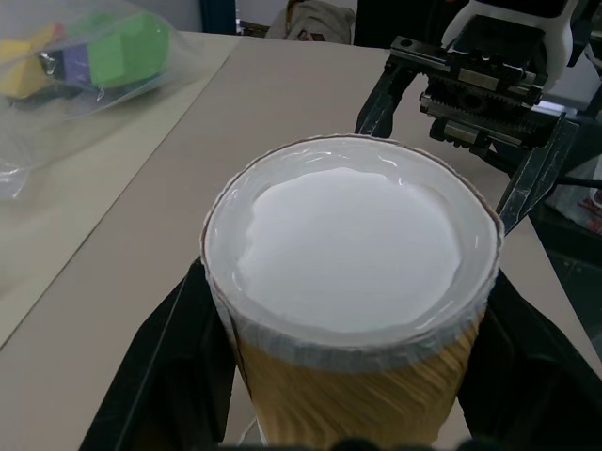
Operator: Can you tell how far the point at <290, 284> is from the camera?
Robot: ~6.4 centimetres
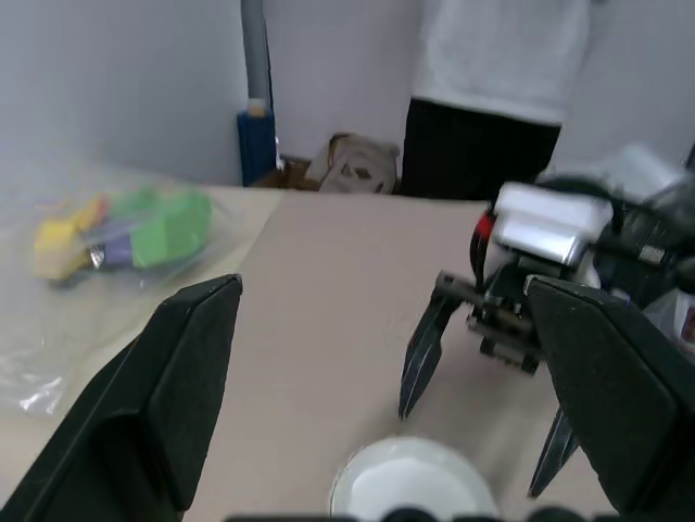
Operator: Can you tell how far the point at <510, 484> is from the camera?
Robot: ~29.8 centimetres
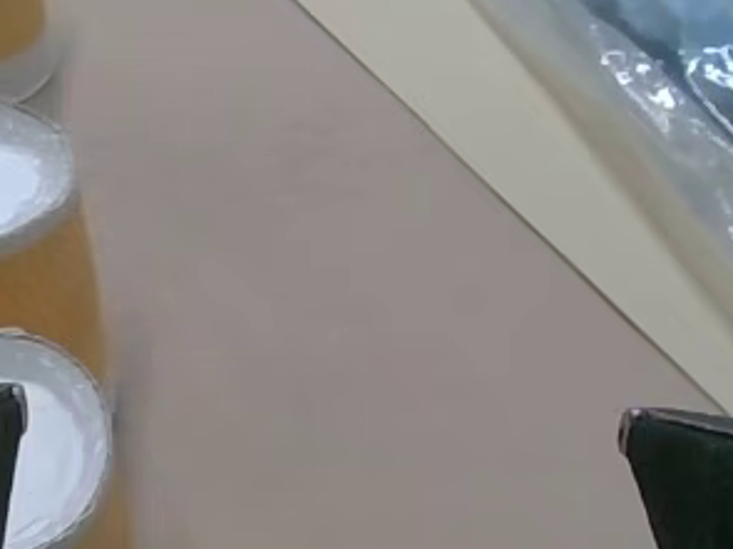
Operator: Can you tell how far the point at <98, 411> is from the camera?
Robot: ~17.9 centimetres
